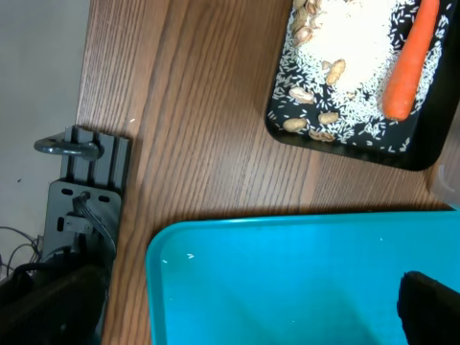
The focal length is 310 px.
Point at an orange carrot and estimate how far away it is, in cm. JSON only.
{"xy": [401, 90], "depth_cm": 31.0}
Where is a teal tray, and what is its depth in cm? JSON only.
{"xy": [275, 279], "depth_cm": 37.6}
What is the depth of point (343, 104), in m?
0.33
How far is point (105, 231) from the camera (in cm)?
31.7
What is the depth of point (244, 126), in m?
0.33
